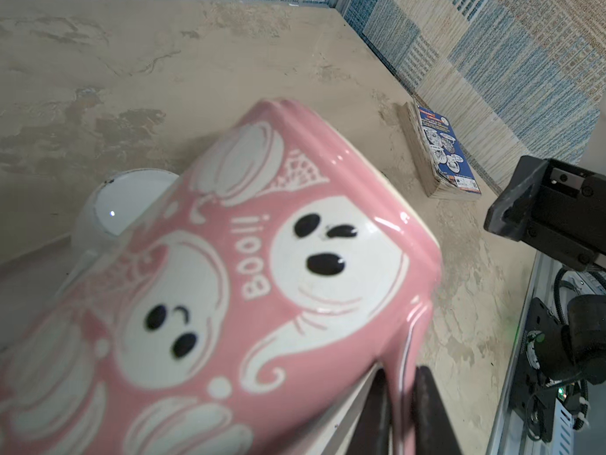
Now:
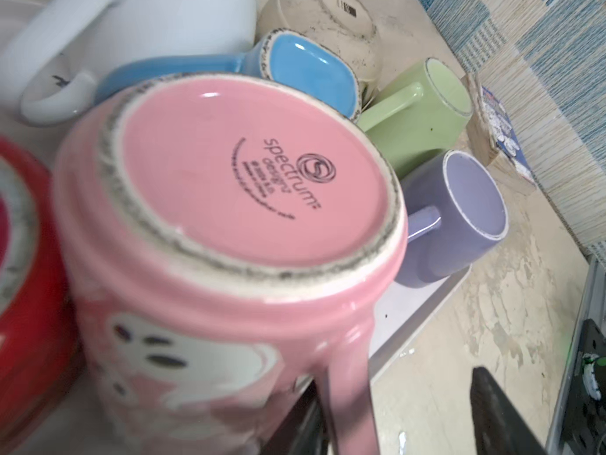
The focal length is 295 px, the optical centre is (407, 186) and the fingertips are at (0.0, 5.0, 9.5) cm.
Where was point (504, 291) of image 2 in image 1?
[456, 305]
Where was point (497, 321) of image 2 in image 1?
[451, 335]
